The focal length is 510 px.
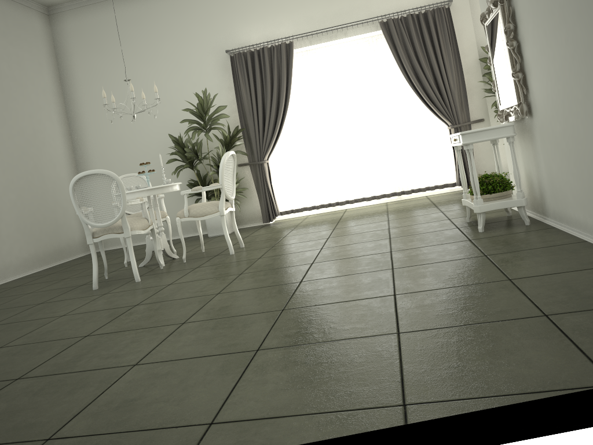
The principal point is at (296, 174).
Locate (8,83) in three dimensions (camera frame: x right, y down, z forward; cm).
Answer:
(-399, -126, 709)

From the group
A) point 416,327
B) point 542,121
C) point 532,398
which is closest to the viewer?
point 532,398

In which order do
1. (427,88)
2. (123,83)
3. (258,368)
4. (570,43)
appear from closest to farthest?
(258,368)
(570,43)
(427,88)
(123,83)

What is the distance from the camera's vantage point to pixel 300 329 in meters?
2.42

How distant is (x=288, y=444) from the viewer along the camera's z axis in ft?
4.69

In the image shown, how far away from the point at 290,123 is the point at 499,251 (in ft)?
15.6

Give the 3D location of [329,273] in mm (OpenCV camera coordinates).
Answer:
(226, 685, 3536)

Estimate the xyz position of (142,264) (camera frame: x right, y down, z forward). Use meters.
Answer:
(-1.67, 0.98, 5.56)

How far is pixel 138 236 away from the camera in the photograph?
816 cm

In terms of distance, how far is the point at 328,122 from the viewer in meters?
7.50

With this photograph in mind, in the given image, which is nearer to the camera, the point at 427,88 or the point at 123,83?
the point at 427,88

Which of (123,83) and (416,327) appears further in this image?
(123,83)

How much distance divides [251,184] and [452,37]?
142 inches

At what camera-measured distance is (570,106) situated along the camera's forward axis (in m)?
3.08

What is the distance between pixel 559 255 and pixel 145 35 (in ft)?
22.7

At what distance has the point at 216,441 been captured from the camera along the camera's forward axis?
59.7 inches

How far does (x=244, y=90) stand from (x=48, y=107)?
3063mm

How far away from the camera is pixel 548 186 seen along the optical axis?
12.4ft

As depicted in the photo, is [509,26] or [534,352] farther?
[509,26]

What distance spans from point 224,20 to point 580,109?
19.3 ft

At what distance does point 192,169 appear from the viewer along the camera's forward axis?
24.4 feet

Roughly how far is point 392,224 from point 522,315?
3.24 m

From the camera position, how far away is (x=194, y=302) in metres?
3.40
